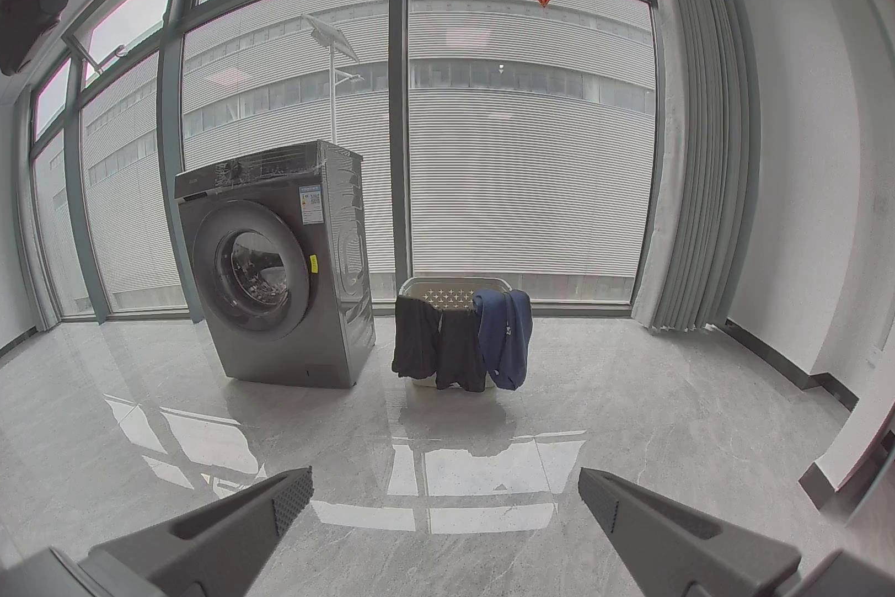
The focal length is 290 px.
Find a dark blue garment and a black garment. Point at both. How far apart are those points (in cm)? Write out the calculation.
Dark blue garment: pixel (505, 332), depth ~ 86.5 cm
Black garment: pixel (417, 317), depth ~ 88.4 cm
Offset in the image plane ~ 27.4 cm
Depth offset = 88.4 - 86.5 = 1.9 cm
Distance = sqrt(offset in the image plane**2 + depth offset**2) = sqrt(27.4**2 + 1.9**2) = 27.5 cm
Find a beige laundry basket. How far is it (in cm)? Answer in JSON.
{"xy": [450, 293], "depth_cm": 113.0}
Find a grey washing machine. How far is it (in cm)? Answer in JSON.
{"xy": [273, 223], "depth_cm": 73.0}
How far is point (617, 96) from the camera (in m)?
1.15
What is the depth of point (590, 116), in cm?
122.4
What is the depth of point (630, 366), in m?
1.14
